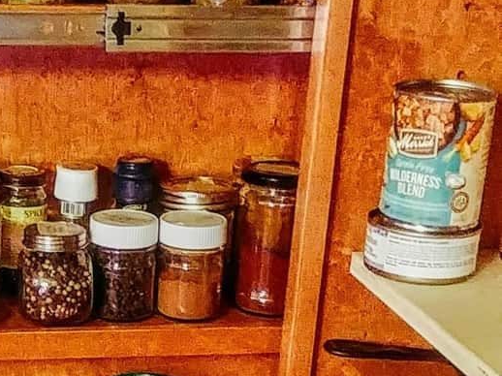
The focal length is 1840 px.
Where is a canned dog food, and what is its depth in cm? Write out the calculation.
Pixel: (437, 152)
Edges: (425, 226), (450, 78)
Size in pixels = √((450 − 425)² + (226 − 78)²) = 150 px
Physical size ≈ 10.5 cm
Depth = focal length × physical size / size in pixels = 1840 × 10.5 / 150 = 128.8 cm
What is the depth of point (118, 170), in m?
1.542
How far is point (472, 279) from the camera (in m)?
1.332
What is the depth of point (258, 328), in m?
1.502
